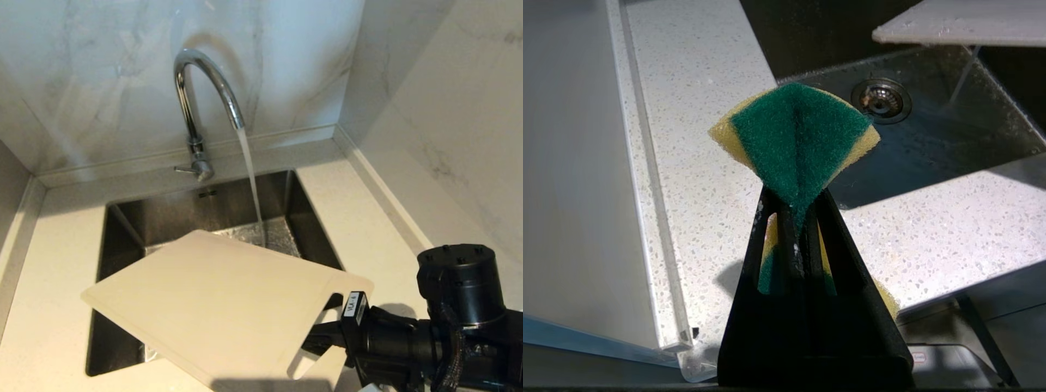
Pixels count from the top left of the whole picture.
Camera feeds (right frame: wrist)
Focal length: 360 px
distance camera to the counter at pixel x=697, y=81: 42.5 centimetres
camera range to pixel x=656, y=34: 46.5 centimetres
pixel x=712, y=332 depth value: 28.5 centimetres
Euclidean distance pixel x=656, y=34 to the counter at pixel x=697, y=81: 11.0 centimetres
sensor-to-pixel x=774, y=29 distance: 63.1 centimetres
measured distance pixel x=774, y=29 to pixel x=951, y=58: 39.8 centimetres
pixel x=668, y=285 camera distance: 27.5 centimetres
